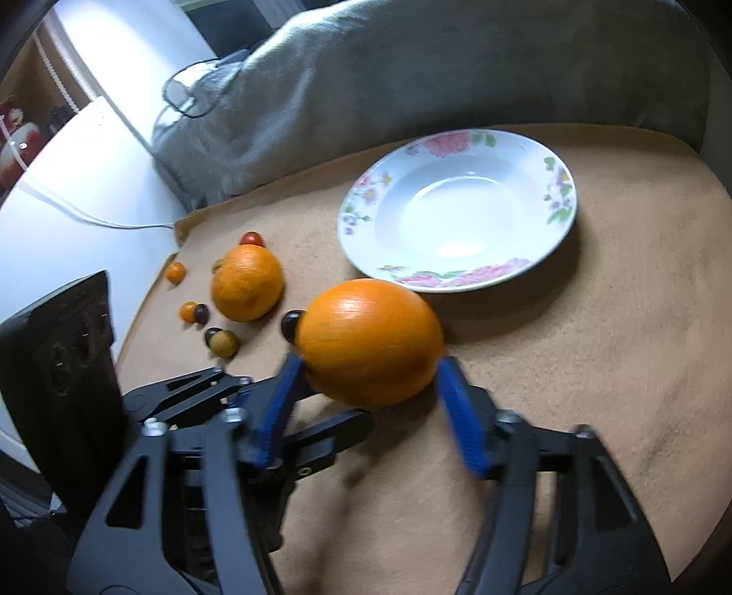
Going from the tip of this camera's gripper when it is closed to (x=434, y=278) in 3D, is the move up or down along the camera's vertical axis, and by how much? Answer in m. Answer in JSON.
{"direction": "up", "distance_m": 0.043}

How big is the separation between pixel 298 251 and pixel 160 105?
1.667 ft

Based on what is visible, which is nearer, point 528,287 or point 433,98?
point 528,287

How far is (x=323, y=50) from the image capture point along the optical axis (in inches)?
7.68

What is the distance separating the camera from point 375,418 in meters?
0.15

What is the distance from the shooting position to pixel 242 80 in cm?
24.3

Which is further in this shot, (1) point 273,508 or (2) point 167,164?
(2) point 167,164

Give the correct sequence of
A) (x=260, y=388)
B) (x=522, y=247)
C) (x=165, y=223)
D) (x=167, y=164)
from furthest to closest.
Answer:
1. (x=165, y=223)
2. (x=167, y=164)
3. (x=522, y=247)
4. (x=260, y=388)

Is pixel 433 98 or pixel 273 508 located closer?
pixel 273 508

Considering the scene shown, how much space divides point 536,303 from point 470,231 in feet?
0.24

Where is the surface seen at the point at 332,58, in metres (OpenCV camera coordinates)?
(-0.034, -0.220, 0.201)

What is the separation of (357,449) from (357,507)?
3.6cm

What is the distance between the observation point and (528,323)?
5.58 inches

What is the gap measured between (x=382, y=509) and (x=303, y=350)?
9.6cm

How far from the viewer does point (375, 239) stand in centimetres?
21.1

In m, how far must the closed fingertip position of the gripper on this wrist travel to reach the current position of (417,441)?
0.05

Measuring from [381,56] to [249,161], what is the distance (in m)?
0.22

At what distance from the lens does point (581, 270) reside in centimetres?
14.0

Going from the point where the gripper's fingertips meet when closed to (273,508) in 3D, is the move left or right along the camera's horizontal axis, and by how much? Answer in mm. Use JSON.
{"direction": "left", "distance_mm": 34}

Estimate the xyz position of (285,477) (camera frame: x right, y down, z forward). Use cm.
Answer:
(-3.2, 7.1, 8.6)

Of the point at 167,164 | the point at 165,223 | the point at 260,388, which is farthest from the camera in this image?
the point at 165,223

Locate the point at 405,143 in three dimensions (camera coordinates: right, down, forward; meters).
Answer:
(0.039, -0.154, 0.268)

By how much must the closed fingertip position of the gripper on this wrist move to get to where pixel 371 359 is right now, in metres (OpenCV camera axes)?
(0.000, -0.009, -0.019)

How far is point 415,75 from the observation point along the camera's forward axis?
8.07 inches

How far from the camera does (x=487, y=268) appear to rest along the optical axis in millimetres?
154

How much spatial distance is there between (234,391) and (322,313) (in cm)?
7.5

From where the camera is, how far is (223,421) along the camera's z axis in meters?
0.07
